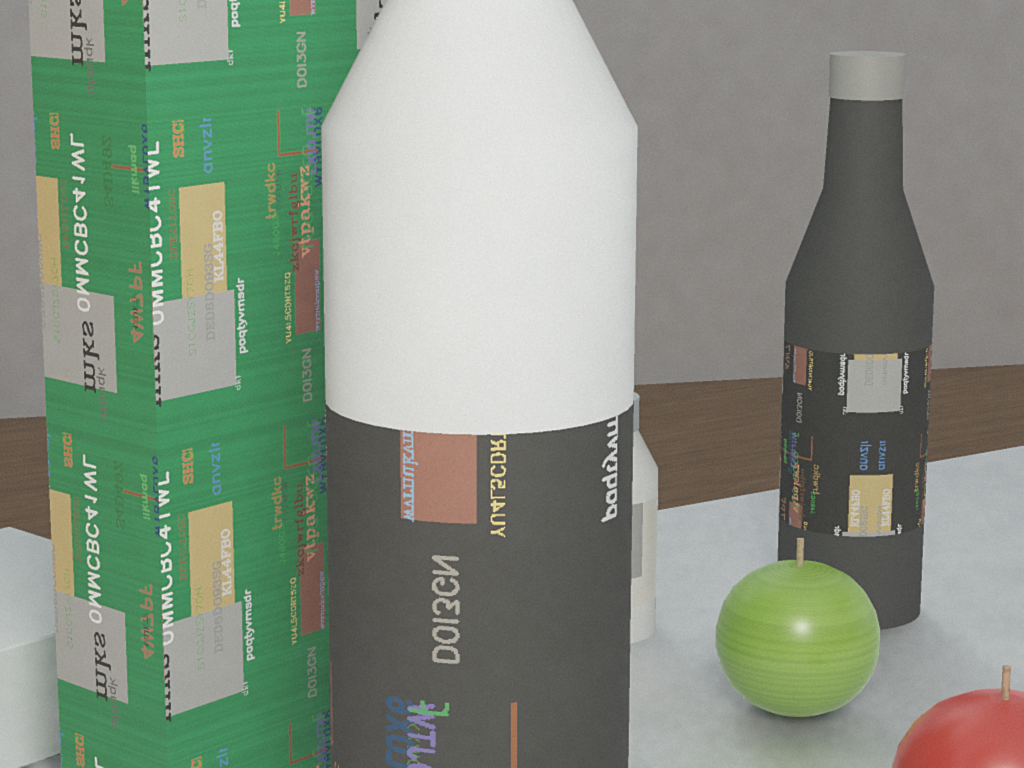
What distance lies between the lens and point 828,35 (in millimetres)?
4344

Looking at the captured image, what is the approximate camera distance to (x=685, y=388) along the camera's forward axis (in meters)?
4.369

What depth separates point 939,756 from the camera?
2.210 feet

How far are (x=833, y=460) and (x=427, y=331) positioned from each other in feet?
1.153

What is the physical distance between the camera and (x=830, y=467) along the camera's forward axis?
3.038 feet

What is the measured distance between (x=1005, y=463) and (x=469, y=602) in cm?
63.9

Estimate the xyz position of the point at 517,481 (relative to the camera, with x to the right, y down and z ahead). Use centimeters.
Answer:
(0.1, 2.6, 61.9)

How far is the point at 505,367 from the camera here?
0.612m

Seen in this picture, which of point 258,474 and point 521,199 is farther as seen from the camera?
point 258,474

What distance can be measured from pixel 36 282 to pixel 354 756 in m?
3.529

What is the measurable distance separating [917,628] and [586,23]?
132.69 inches

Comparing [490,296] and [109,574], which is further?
[109,574]

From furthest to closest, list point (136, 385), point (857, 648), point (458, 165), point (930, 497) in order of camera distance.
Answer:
point (930, 497), point (857, 648), point (136, 385), point (458, 165)

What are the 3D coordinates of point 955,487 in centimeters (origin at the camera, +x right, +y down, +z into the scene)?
(22.3, 5.2, 115.7)

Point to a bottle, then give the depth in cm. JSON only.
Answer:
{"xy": [859, 353], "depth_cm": 91.3}

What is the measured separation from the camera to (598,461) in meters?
0.632

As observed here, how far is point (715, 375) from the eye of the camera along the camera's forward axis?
14.550 ft

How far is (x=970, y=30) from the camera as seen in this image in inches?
173.73
